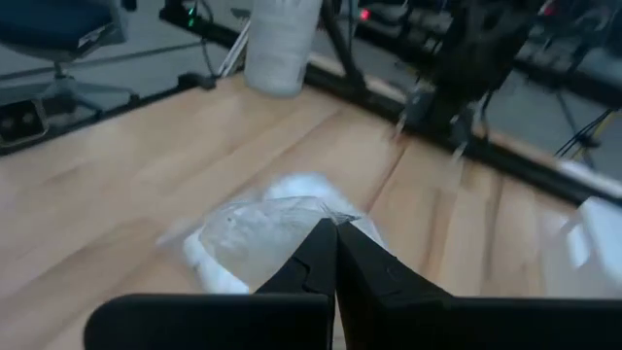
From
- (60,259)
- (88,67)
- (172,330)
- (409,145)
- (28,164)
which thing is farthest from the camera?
(88,67)

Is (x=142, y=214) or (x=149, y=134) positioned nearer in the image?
(x=142, y=214)

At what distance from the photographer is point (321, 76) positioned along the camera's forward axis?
579mm

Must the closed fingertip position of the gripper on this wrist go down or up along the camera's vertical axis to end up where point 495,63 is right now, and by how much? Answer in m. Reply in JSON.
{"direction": "up", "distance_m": 0.140}

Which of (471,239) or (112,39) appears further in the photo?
(112,39)

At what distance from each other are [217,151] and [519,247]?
14.79 inches

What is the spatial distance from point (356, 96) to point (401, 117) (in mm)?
88

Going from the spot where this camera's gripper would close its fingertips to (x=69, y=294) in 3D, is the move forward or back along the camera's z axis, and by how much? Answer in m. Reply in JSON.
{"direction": "forward", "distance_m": 0.109}

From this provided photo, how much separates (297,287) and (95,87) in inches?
80.18

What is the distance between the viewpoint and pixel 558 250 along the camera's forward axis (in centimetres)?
33.0

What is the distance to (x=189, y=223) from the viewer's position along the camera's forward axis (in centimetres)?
28.6

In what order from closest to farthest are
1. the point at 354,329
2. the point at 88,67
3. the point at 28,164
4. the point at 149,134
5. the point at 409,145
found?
1. the point at 354,329
2. the point at 28,164
3. the point at 149,134
4. the point at 409,145
5. the point at 88,67

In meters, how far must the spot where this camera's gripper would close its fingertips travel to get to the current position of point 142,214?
0.237

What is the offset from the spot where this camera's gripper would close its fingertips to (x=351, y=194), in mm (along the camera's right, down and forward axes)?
(40, 8, 262)

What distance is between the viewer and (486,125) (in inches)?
22.59

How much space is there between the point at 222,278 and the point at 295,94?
37.0 centimetres

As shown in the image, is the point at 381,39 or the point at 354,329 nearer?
the point at 354,329

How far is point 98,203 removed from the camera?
280mm

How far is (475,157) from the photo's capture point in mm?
500

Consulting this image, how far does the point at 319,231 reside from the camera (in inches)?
3.60

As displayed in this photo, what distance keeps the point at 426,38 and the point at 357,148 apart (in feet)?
0.542

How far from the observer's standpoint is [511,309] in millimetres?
34

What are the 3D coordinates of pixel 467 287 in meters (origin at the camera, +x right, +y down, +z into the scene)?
(0.156, 0.112, 0.304)

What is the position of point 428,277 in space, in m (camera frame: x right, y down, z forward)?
(0.116, 0.101, 0.302)

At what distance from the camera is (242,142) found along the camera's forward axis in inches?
15.79

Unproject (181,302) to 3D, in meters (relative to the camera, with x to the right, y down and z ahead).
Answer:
(-0.014, 0.014, 0.034)

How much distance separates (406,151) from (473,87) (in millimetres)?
136
